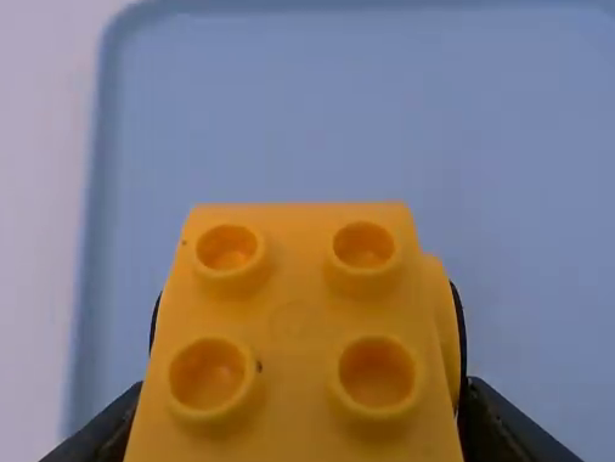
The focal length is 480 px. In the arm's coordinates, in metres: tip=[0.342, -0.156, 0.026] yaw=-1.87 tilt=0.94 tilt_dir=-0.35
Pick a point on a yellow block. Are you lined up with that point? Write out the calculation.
Yellow block: at (299, 394)
Going straight down, the gripper lands at: (311, 407)
Error right in the image ~ -0.004 m
Error up in the image ~ -0.002 m
Image right, in the arm's axes = (cos(yaw), sin(yaw)) = (cos(-1.87), sin(-1.87)) = (-0.295, -0.956)
Image up, in the arm's axes = (-sin(yaw), cos(yaw)) = (0.956, -0.295)
Move = error right * image right + error up * image up = -0.004 * (-0.295, -0.956) + (-0.002) * (0.956, -0.295) = (-0.001, 0.004) m
New position = tip + move = (0.342, -0.156) + (-0.001, 0.004) = (0.341, -0.152) m
Distance to move = sqrt((-0.001)**2 + 0.004**2) = 0.004 m
Lined up (within 0.02 m)? 0.004 < 0.02, so yes
